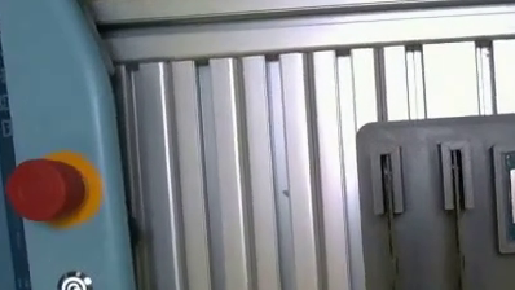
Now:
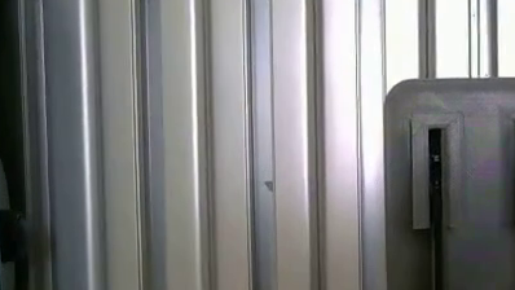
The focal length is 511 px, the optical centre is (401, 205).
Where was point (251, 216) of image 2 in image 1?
[276, 214]
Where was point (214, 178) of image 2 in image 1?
[251, 190]
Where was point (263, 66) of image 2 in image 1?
[278, 118]
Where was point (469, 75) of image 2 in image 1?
[408, 118]
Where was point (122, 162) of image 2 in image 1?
[192, 184]
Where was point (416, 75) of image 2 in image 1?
[375, 120]
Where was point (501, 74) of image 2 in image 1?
[428, 116]
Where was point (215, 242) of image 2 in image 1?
[253, 232]
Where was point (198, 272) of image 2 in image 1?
[244, 251]
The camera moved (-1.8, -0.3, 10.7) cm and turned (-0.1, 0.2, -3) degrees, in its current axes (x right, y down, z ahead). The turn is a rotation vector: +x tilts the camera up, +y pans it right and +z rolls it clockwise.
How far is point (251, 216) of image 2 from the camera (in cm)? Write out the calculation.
Match in image 1: (276, 214)
Lens distortion: small
With the camera's turn undone = (276, 214) rotated by (0.1, -0.2, 3) degrees = (274, 207)
Disparity in x = 274 - 251 = 23 px
Pixels from centre = 274 - 401 = -127 px
Depth = (focal length · move right - pixels from centre · move ahead) / disparity = (511 · (-1.8) - (-127) · 10.7) / 23 = (-919.8 - (-1358.9)) / 23 = 439.1 / 23 = 19.1 cm
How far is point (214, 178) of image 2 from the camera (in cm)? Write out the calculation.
Match in image 1: (251, 190)
Lens distortion: small
With the camera's turn undone = (251, 190) rotated by (0.1, -0.2, 3) degrees = (250, 181)
Disparity in x = 250 - 214 = 36 px
Pixels from centre = 250 - 401 = -151 px
Depth = (focal length · move right - pixels from centre · move ahead) / disparity = (511 · (-1.8) - (-151) · 10.7) / 36 = (-919.8 - (-1615.7)) / 36 = 695.9 / 36 = 19.3 cm
